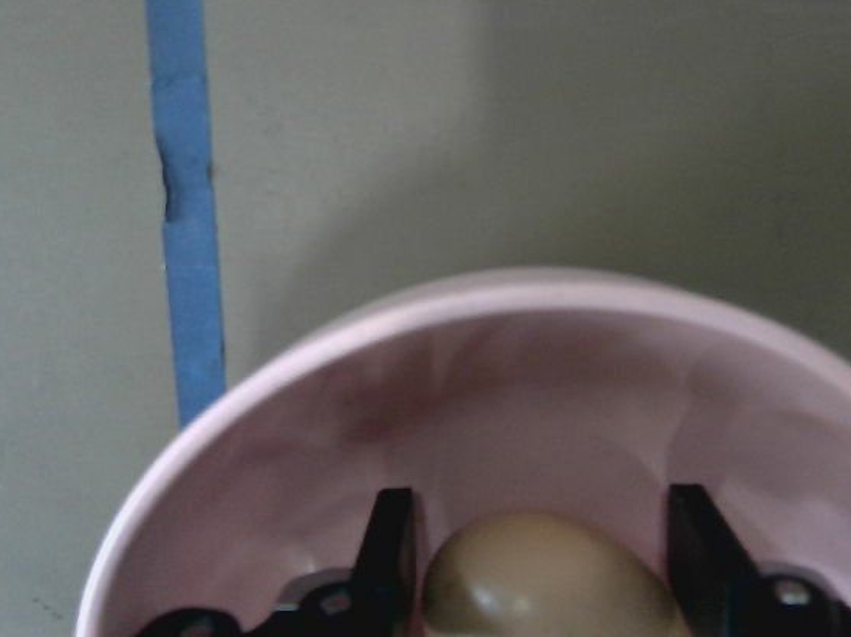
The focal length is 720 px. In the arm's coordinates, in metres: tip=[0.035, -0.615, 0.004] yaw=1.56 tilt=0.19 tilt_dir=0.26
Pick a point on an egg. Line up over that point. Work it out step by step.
Egg: at (528, 574)
Going straight down, the gripper lands at: (537, 525)
Offset right in the image: about -0.005 m
Offset up in the image: about 0.008 m, ignoring height (the point only appears below the landing spot because of the viewpoint)
Image right, in the arm's axes = (cos(yaw), sin(yaw)) = (cos(1.56), sin(1.56)) = (0.011, 1.000)
Image up, in the arm's axes = (-sin(yaw), cos(yaw)) = (-1.000, 0.011)
Move = offset right * image right + offset up * image up = -0.005 * (0.011, 1.000) + 0.008 * (-1.000, 0.011) = (-0.008, -0.005) m
Goal = tip + move = (0.035, -0.615) + (-0.008, -0.005) = (0.027, -0.620) m
Length of the move = sqrt((-0.008)^2 + (-0.005)^2) = 0.009 m
Lined up before moving (within 0.02 m)? 0.009 < 0.02, so yes
